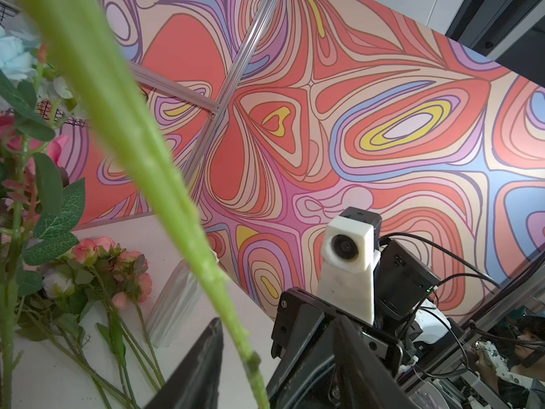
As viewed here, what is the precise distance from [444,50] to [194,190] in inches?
35.76

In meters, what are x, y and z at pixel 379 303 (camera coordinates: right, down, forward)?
(0.119, 0.102, 0.251)

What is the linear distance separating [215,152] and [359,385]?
0.892 meters

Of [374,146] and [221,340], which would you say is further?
[374,146]

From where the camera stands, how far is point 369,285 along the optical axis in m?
0.178

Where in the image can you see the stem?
(197, 255)

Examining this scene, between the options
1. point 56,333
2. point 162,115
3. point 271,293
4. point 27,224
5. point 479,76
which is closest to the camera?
point 27,224

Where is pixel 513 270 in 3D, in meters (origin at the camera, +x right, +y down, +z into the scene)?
(0.627, 0.161, 0.581)

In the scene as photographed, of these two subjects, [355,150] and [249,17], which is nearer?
[355,150]

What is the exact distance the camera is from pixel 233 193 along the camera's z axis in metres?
0.874

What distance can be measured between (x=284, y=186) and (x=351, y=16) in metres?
0.511

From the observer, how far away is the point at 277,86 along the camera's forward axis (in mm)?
765

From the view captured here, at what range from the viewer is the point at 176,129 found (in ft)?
2.566

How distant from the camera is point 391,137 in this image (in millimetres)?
645

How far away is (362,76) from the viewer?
0.657 m

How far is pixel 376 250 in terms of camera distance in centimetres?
18.8

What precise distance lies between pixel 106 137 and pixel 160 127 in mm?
776

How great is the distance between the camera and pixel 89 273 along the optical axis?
1.766ft
